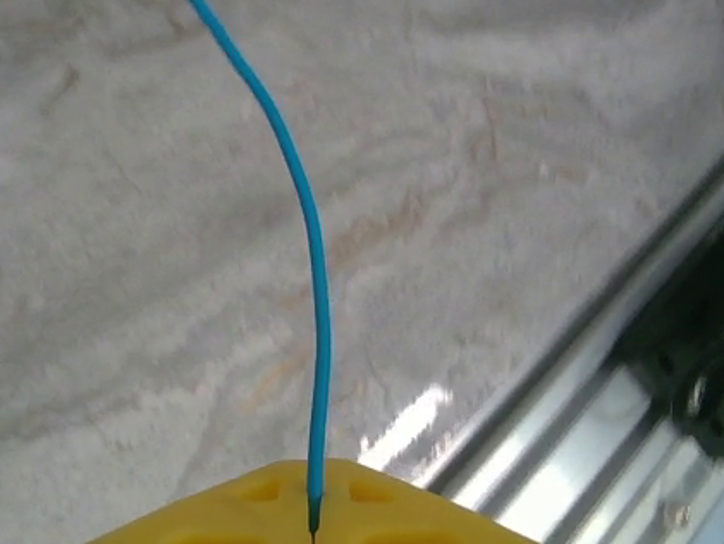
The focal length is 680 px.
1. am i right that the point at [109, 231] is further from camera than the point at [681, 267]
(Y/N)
N
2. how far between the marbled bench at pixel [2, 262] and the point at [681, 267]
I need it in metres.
0.288 meters
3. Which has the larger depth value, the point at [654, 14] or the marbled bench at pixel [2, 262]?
The point at [654, 14]
